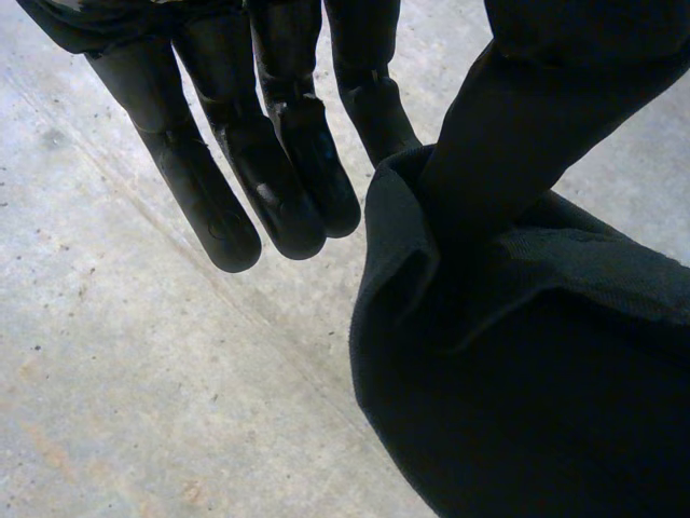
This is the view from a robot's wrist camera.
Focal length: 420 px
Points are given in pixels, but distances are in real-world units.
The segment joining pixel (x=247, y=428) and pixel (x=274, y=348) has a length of 5 in.
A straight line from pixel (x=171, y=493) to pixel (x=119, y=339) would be 10 in long.
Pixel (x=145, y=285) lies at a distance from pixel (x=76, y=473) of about 12 in.
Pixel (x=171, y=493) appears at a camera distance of 25 in.
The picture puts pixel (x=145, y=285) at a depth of 28 in.
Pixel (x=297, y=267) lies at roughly 31 in from the camera.
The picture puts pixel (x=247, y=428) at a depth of 27 in.
